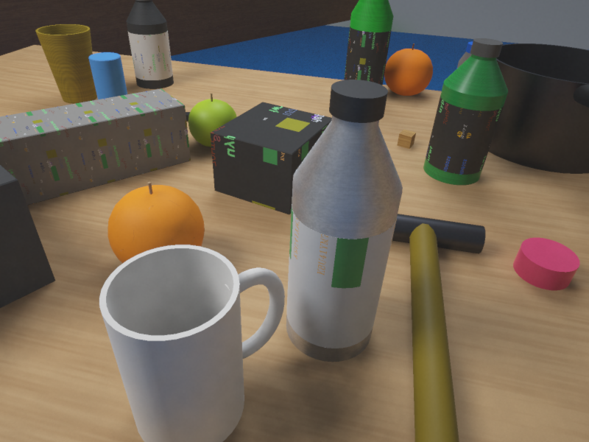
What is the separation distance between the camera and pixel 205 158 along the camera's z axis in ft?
1.82

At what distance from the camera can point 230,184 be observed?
0.47 m

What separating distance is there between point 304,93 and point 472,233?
18.14 inches

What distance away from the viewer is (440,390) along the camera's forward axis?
266 mm

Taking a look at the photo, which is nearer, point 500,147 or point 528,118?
point 528,118

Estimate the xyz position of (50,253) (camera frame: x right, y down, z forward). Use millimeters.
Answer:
(-221, 30, 392)

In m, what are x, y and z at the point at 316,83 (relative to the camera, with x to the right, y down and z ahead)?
(0.041, -0.259, 0.820)

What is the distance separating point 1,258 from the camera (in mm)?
322

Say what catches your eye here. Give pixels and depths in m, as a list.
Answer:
- cylinder (107, 74): 0.600 m
- box (263, 153): 0.432 m
- hammer (432, 320): 0.312 m
- cube (406, 138): 0.598 m

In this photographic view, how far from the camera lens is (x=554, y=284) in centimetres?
37.7

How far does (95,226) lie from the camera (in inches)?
16.86

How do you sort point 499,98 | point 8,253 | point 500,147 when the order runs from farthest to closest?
1. point 500,147
2. point 499,98
3. point 8,253

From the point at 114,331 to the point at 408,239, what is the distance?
0.29 m

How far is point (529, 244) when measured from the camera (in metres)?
0.40

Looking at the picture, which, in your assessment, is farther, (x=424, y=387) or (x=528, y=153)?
(x=528, y=153)

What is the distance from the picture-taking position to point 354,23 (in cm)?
68.1

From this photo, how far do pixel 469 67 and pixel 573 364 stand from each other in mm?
312

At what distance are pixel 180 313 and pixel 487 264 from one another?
0.936 feet
